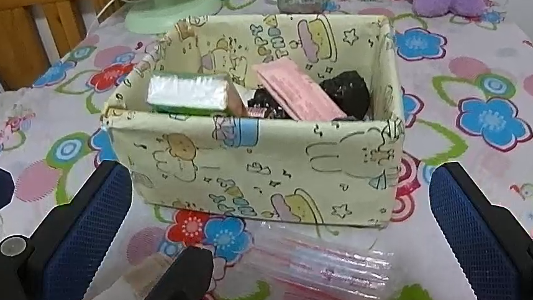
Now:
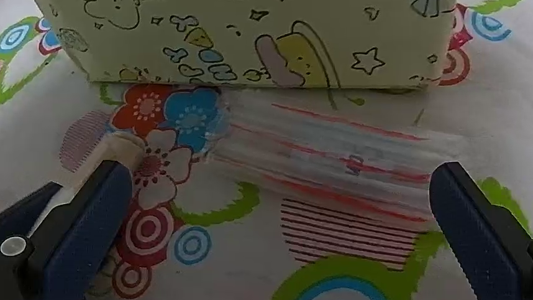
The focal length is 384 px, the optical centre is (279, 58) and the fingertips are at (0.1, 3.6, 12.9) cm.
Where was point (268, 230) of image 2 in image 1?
out of view
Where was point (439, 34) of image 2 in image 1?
[386, 197]
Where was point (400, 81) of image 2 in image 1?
[362, 222]
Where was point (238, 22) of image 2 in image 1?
[261, 186]
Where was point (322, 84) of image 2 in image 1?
[312, 221]
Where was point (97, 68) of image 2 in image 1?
[155, 197]
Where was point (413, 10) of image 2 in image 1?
[370, 185]
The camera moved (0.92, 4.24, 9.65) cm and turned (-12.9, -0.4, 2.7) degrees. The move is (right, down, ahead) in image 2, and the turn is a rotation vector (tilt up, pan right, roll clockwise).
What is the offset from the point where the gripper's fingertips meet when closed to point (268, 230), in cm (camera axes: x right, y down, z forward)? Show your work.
In image 1: out of view, so can't triangulate
Depth by eye: about 13.3 cm
Right of the camera: about -0.4 cm
Down from the camera: about 6.4 cm
From the fingertips = (right, down, depth) - fingertips = (-0.4, 6.4, 13.3) - (0.1, 3.6, 12.9) = (-0.5, 2.8, 0.4) cm
Between the fingers? no
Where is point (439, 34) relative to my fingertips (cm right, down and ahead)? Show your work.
In image 1: (386, 197)
Lens distortion: too large to triangulate
Depth by eye: about 14.4 cm
Right of the camera: about 6.4 cm
Down from the camera: about -1.0 cm
From the fingertips = (right, down, depth) - fingertips = (6.4, -1.0, 14.4) - (0.1, 3.6, 12.9) = (6.3, -4.6, 1.5) cm
Between the fingers? no
